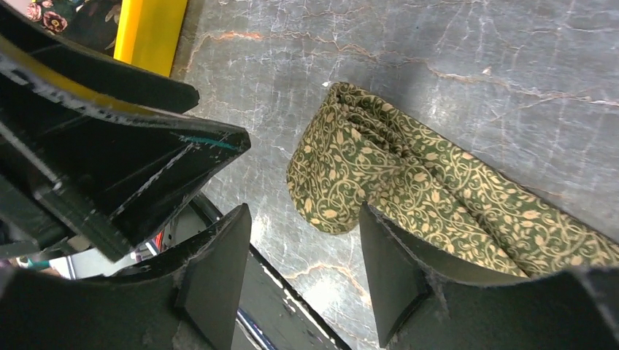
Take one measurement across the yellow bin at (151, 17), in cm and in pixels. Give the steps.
Real size ≈ 6.0 cm
Edge pixels: (119, 24), (178, 38)
Apparent size = √((178 − 119)² + (38 − 24)²) = 61 px
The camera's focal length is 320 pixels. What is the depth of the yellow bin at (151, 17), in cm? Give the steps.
Depth = focal length × real size / apparent size = 320 × 6.0 / 61 = 31.5 cm
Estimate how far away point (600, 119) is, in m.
0.150
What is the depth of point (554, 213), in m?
0.157
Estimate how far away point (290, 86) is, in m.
0.254
